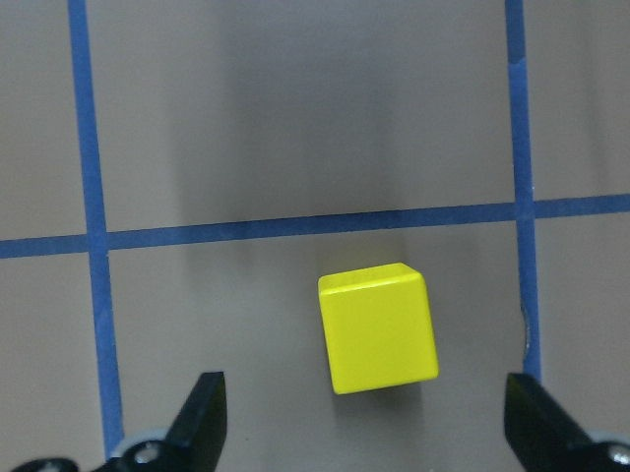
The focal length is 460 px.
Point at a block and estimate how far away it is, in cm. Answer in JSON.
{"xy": [375, 307], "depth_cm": 20.8}
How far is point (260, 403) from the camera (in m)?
0.259
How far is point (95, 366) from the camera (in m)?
0.258
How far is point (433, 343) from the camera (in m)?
0.210
